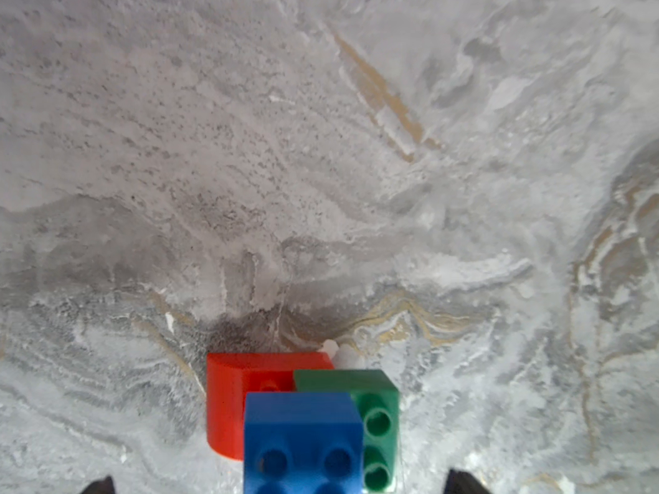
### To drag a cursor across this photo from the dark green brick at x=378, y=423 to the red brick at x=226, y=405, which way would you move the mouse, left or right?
left

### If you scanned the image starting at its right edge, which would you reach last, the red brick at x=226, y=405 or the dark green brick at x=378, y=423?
the red brick

